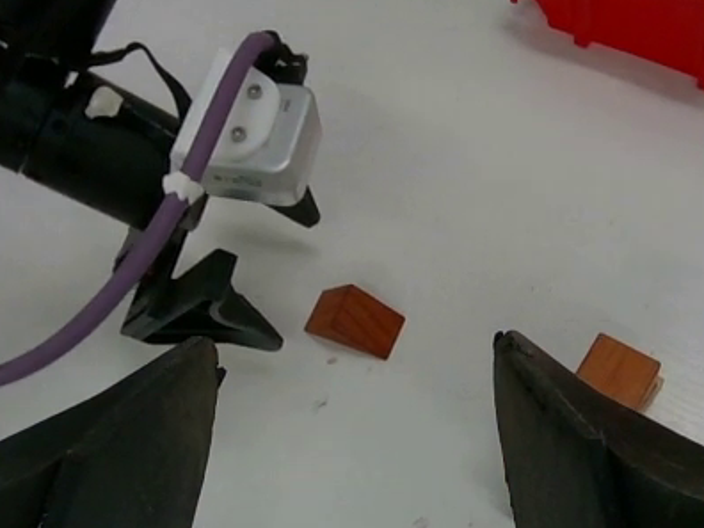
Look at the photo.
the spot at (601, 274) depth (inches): 15.8
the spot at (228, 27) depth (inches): 23.1
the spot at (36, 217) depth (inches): 21.4
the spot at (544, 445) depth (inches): 4.0
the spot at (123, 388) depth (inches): 4.4
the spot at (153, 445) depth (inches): 4.3
